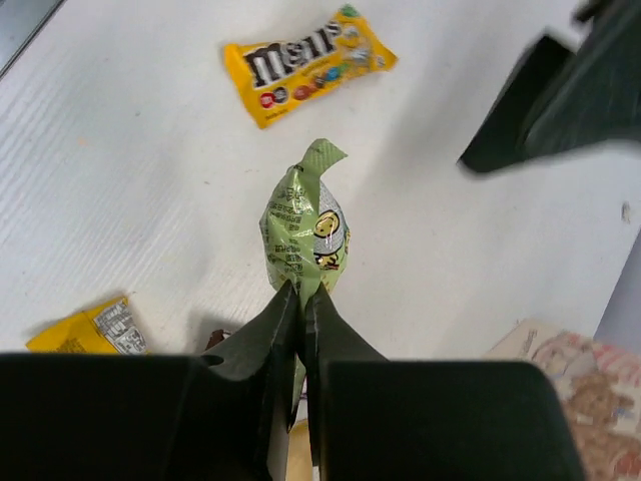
Measure the small green snack packet at x=305, y=235 to pixel x=89, y=188, straight line. Give it in cm. No need to be exact. Answer: Roughly 20 centimetres.
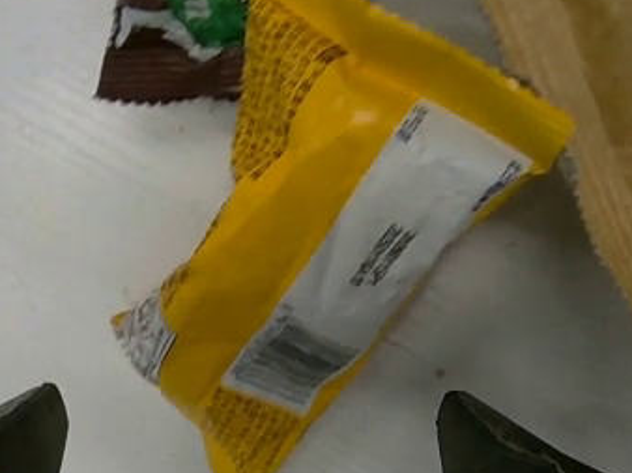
Measure the white label at x=328, y=251 to pixel x=614, y=114, straight line. Give it in cm. No need to be exact. Answer: Roughly 5 centimetres.
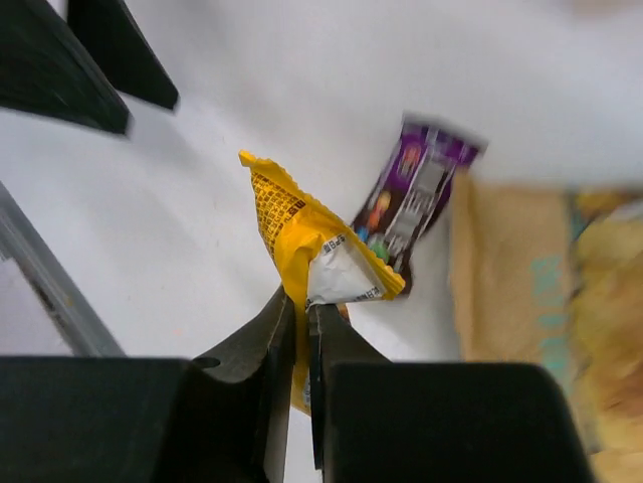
Measure the small yellow packet at x=306, y=252 to pixel x=294, y=153, straight line. Give it in cm. No need to be exact. Answer: Roughly 21 centimetres.
